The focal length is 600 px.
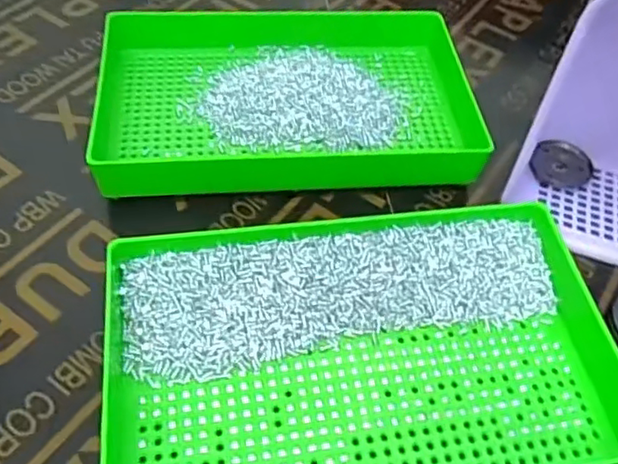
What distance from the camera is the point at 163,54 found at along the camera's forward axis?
0.445 metres

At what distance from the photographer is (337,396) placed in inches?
11.69

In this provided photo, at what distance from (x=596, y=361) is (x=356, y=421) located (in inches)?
4.98

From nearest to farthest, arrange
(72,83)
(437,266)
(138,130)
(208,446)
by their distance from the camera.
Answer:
1. (208,446)
2. (437,266)
3. (138,130)
4. (72,83)

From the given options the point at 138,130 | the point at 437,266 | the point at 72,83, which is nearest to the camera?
the point at 437,266

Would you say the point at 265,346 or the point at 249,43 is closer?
the point at 265,346

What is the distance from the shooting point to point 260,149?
39.5cm

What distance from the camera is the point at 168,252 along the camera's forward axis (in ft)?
1.055

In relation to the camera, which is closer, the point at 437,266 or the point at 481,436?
the point at 481,436

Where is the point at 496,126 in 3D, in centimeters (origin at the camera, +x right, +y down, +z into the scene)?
(14.1, -7.9, 45.3)

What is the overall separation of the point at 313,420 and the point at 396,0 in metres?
0.390

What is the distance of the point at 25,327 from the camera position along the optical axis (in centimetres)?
32.3

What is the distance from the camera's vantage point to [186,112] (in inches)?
16.18

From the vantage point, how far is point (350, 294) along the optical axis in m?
0.321

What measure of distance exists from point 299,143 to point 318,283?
0.383 ft

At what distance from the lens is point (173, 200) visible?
1.253 feet

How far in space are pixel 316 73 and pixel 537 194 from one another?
0.170 m

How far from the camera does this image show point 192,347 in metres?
0.303

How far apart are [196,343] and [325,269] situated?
0.078 m

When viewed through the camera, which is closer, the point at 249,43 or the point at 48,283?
the point at 48,283

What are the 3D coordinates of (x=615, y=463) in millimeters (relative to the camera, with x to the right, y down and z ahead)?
(141, 106, 273)

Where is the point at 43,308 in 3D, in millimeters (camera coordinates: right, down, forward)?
(-144, 41, 330)

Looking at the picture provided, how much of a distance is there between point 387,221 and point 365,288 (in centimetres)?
4.2
